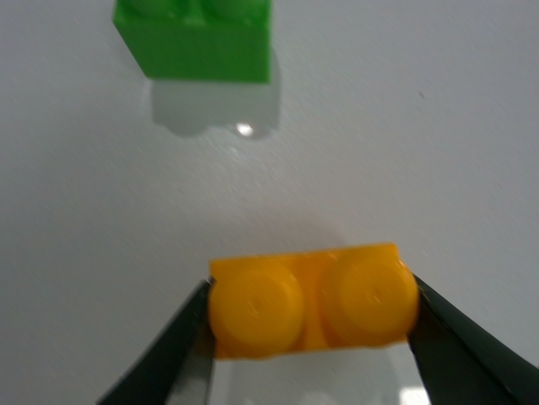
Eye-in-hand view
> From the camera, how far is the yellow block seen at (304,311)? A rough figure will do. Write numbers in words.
Ten centimetres
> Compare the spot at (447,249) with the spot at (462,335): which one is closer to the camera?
The spot at (462,335)
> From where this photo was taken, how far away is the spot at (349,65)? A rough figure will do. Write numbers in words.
Seventeen centimetres
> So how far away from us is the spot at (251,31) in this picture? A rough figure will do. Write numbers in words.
Thirteen centimetres
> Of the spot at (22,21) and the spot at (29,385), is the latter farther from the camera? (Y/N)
N
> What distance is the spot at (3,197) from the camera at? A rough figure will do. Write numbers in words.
Sixteen centimetres
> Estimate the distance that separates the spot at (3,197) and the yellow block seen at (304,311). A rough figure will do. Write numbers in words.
Fifteen centimetres
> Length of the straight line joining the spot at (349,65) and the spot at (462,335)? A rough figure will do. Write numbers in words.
Fourteen centimetres
